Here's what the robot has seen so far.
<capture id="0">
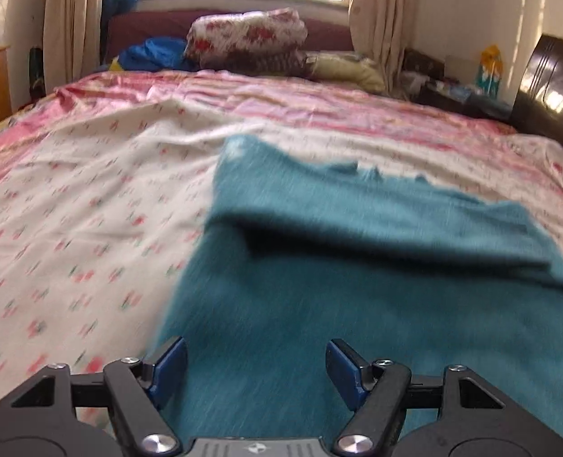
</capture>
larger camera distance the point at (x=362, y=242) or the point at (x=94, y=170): the point at (x=94, y=170)
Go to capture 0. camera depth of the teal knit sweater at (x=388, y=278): 23.2 centimeters
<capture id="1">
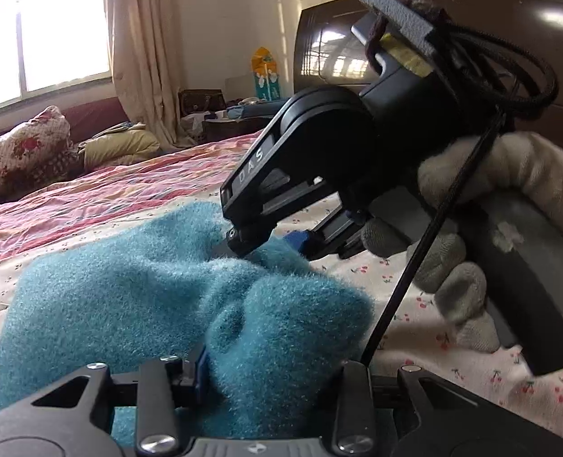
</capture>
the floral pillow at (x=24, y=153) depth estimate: 122.9 centimeters
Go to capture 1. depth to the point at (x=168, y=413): 6.6 centimeters
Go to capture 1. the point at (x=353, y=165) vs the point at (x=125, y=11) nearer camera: the point at (x=353, y=165)
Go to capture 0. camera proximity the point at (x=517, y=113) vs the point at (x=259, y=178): the point at (x=259, y=178)
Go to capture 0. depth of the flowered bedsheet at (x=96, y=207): 28.0 centimeters
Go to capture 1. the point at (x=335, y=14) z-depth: 126.2 centimeters
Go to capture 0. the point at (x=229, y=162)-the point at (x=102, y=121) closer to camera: the point at (x=229, y=162)
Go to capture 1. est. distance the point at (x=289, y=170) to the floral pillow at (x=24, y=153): 167.1 centimeters
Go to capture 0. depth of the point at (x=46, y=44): 150.2 centimeters
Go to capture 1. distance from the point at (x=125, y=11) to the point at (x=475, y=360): 244.8 centimeters
